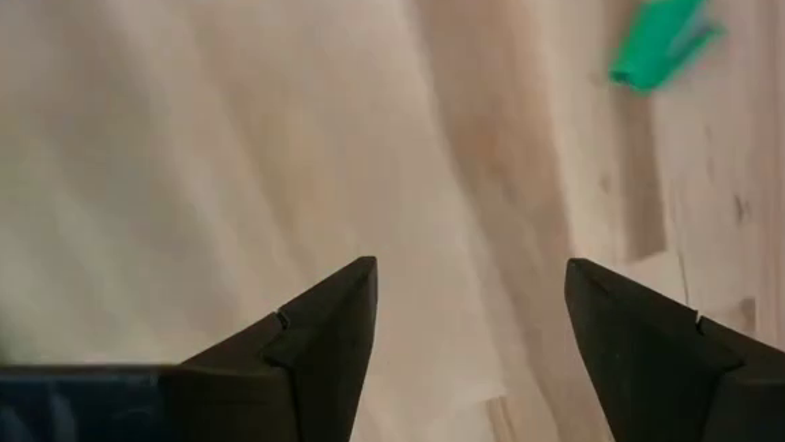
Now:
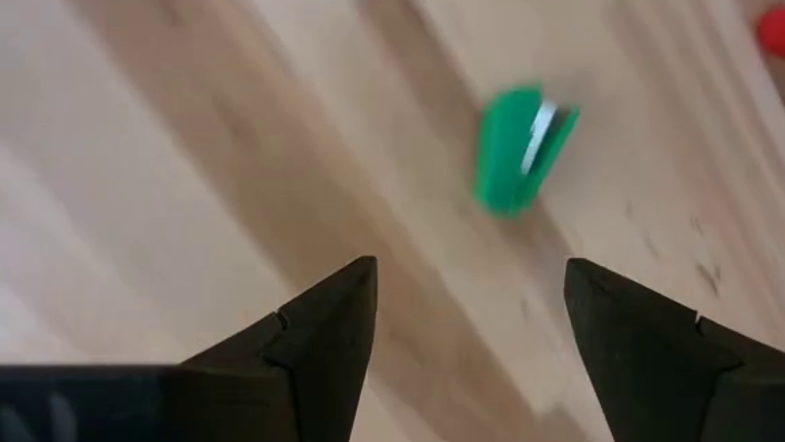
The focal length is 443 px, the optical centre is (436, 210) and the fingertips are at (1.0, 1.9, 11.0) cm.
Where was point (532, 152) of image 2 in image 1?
[679, 43]
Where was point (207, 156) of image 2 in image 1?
out of view
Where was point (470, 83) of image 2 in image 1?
out of view
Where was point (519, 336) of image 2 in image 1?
[591, 205]
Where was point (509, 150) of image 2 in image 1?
[658, 38]
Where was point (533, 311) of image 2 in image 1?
[609, 188]
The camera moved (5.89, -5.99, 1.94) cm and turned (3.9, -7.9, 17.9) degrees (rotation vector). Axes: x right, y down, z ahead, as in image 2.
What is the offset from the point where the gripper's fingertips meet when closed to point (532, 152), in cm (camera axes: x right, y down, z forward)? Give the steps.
In image 1: (679, 43)
Lens distortion: small
Without the rotation = (679, 43) rotated by (-3.9, 7.9, -17.9) degrees = (691, -14)
Parallax in y = -14 - 152 = -166 px
Pixels from centre = -14 - 210 = -224 px
Depth = (focal length · move down - pixels from centre · move ahead) / parallax = (443 · (-5.99) - (-224) · 1.94) / (-166) = (-2653.57 - (-434.56)) / (-166) = -2219.01 / (-166) = 13.4 cm
Right of the camera = (x - centre x) · depth / focal length = (532 - 436) · 13.4 / 443 = 2.9 cm
Down from the camera = (y - centre y) · depth / focal length = (152 - 210) · 13.4 / 443 = -1.8 cm
From the fingertips = (right, down, depth) - fingertips = (2.9, -1.8, 13.4) - (1.0, 1.9, 11.0) = (1.9, -3.7, 2.4) cm
Would closing now pinch that exact spot? no
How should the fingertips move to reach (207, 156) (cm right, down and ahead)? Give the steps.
In image 1: out of view, so can't triangulate
Estimated depth ≈ 14.1 cm
Right of the camera = (x - centre x) · depth / focal length = (207 - 436) · 14.1 / 443 = -7.3 cm
Down from the camera = (y - centre y) · depth / focal length = (156 - 210) · 14.1 / 443 = -1.7 cm
From the fingertips = (right, down, depth) - fingertips = (-7.3, -1.7, 14.1) - (1.0, 1.9, 11.0) = (-8.3, -3.6, 3.1) cm
Would closing now pinch that exact spot? no
